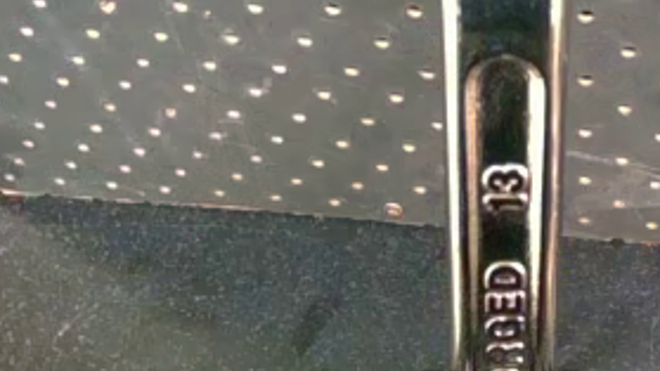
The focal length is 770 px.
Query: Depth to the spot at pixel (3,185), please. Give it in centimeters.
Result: It's roughly 39.0 centimeters from the lens.
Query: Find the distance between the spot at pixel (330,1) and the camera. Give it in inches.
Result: The depth is 9.3 inches.
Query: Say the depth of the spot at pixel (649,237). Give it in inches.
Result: 11.3 inches, roughly.
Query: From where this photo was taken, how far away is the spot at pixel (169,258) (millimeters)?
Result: About 349 millimeters.
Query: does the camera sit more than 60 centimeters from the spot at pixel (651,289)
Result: No.
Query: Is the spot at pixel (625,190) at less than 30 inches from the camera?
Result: Yes.
